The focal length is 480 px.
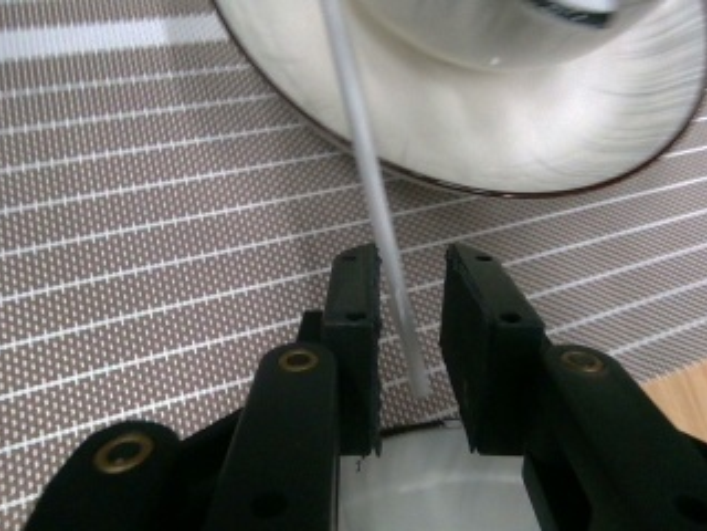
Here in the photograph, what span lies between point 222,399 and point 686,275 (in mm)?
166

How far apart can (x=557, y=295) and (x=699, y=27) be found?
0.109 meters

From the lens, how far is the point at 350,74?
0.157 m

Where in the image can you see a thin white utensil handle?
[383, 244]

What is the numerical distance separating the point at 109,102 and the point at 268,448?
0.454 feet

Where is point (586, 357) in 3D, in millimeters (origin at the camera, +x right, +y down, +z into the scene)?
(34, 13, 69)

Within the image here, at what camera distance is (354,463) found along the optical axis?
0.102 metres

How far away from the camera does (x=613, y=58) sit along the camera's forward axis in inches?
7.06

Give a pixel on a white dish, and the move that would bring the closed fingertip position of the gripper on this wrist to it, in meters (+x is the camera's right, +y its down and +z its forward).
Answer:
[515,100], offset (0.047, -0.066, 0.059)

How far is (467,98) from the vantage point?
6.64 inches

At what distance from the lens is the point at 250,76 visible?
6.44 inches

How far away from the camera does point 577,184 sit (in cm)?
13.7

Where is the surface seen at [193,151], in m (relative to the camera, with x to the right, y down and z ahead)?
(-0.050, -0.036, 0.152)

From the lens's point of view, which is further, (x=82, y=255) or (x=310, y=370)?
(x=82, y=255)

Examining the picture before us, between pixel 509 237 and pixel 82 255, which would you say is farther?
pixel 509 237

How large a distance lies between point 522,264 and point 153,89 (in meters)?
0.134

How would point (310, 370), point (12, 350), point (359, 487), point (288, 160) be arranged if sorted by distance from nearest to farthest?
point (310, 370)
point (359, 487)
point (12, 350)
point (288, 160)

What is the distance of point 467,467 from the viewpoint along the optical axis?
0.349 ft

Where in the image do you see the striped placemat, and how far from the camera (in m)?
[62,222], 0.138 m

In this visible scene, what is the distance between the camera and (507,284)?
0.279 ft
